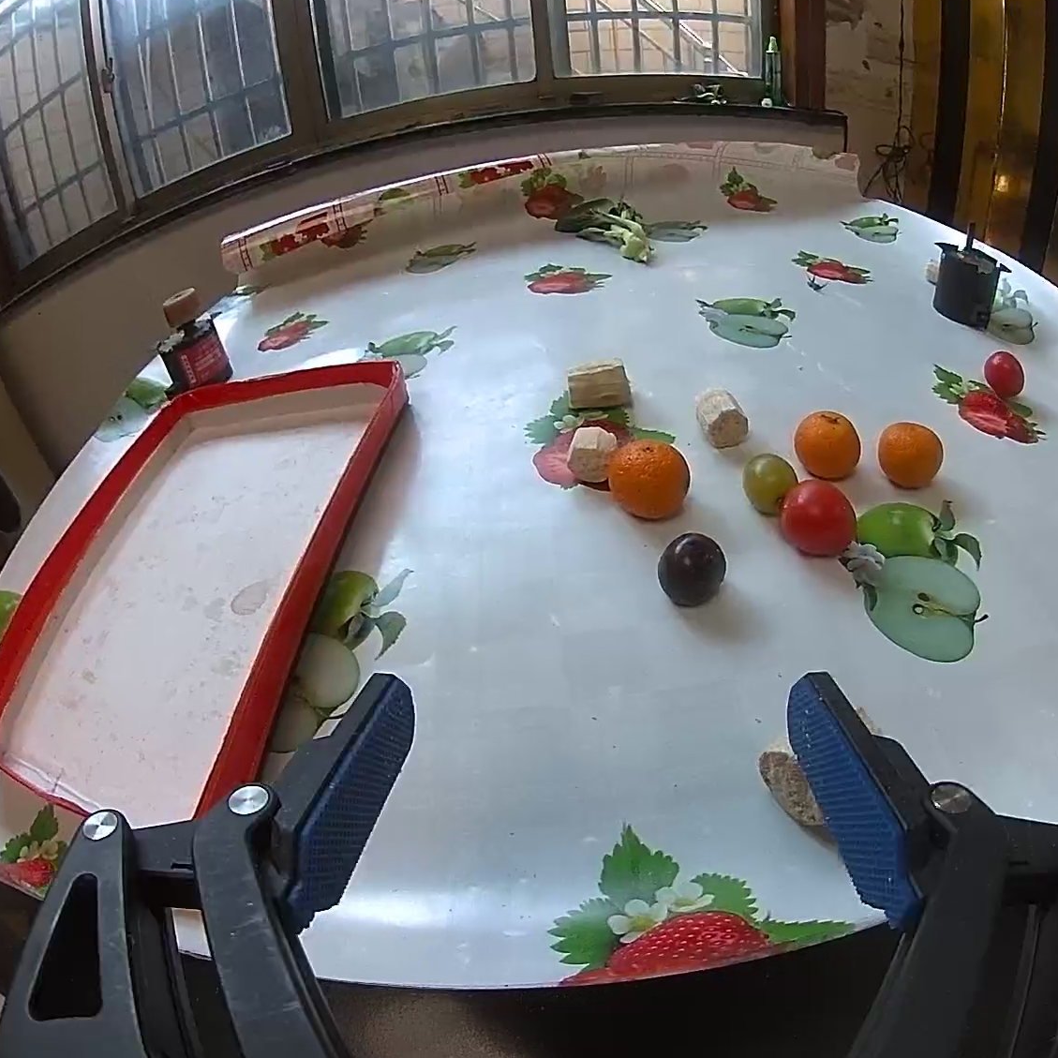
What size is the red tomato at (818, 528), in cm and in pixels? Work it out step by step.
Physical span: about 3.2 cm
Opposite edges: (818, 480), (818, 555)
Span in the image = 555 - 480 = 75 px
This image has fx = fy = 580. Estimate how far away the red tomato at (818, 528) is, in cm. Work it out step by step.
Depth = focal length * physical span / span in the image = 580 * 3.2 / 75 = 24.7 cm
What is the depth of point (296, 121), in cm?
110.1
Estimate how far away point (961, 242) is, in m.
0.49
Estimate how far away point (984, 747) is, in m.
0.17
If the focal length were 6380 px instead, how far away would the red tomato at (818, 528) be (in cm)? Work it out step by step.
Depth = focal length * physical span / span in the image = 6380 * 3.2 / 75 = 272.2 cm
